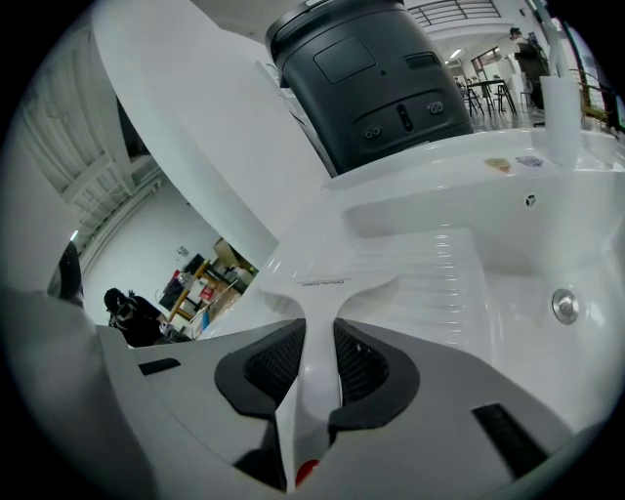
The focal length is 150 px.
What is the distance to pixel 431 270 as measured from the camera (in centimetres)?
15.1

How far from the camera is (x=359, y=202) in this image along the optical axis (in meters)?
0.222

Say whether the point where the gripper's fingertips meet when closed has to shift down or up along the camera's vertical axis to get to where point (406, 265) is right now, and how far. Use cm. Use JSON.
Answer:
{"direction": "up", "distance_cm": 3.1}

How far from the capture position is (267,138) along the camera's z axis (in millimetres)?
218

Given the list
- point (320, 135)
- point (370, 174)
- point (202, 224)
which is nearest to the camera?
point (370, 174)

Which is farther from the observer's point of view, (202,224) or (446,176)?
(202,224)

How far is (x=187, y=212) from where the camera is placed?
2722 mm

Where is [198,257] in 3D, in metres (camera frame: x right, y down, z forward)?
(-0.927, 0.072, 0.970)

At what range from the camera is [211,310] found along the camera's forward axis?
493 mm

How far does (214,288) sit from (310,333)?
710 millimetres

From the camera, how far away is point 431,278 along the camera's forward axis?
5.75 inches

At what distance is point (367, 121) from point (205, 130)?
0.452m

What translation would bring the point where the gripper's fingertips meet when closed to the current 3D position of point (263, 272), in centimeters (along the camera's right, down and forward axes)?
(-6.5, -2.0, 8.0)

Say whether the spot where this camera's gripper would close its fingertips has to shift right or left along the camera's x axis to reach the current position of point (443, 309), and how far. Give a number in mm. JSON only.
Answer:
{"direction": "right", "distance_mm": 137}

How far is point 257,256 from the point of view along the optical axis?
0.321m

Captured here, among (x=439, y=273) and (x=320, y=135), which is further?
(x=320, y=135)

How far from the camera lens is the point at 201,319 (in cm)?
46.5

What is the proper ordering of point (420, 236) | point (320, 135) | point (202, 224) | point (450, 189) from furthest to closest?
point (202, 224)
point (320, 135)
point (420, 236)
point (450, 189)

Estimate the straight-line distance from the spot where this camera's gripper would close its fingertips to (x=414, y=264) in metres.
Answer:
0.149

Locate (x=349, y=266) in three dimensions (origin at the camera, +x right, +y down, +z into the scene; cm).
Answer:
(4.9, 2.8, 22.4)

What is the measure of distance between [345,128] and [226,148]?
408 millimetres

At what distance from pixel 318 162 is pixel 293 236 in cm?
21.6

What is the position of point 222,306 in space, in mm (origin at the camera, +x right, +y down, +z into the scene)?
(-354, 216, 472)

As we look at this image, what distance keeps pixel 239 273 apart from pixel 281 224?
1.026m

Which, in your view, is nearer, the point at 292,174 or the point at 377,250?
the point at 377,250

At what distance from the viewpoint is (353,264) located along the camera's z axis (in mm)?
224

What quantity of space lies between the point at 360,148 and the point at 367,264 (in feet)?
1.410
